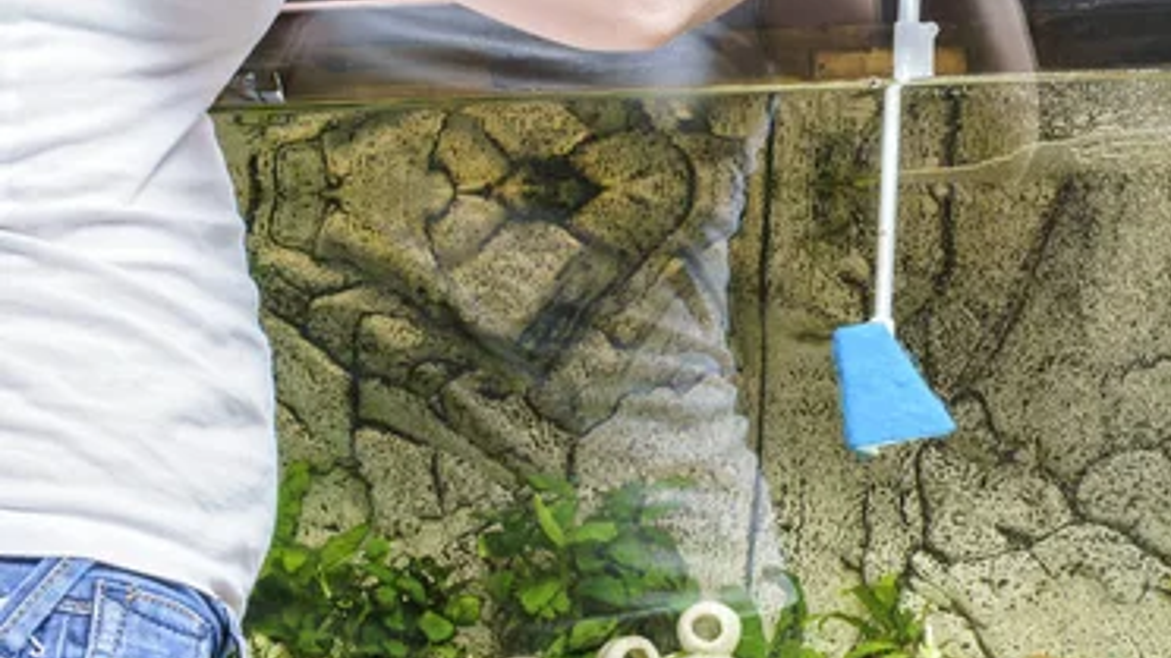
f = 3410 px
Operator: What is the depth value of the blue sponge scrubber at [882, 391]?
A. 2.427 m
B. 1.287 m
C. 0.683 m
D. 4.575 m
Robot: A.
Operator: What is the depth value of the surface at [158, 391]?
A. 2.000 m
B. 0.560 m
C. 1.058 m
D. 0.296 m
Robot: A.
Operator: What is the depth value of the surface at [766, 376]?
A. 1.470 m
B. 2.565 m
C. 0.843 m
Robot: B.
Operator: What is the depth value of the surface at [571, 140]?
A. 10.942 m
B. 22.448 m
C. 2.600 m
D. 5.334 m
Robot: C.
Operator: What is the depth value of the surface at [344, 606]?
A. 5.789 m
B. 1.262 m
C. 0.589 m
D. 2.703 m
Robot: D.
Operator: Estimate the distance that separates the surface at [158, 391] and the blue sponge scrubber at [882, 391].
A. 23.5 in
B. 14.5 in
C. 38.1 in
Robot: A.
